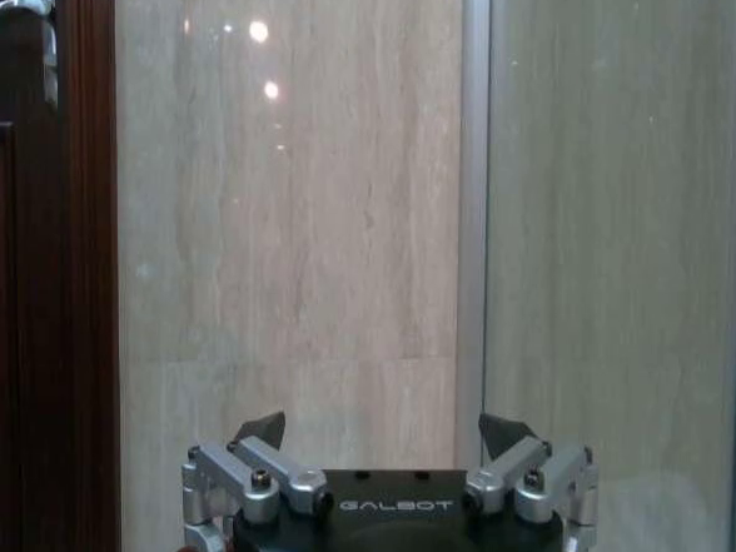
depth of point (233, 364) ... 58.0 cm.
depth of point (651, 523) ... 32.0 cm.
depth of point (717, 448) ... 27.1 cm.
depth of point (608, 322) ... 37.2 cm.
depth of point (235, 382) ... 58.0 cm.
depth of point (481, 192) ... 60.9 cm.
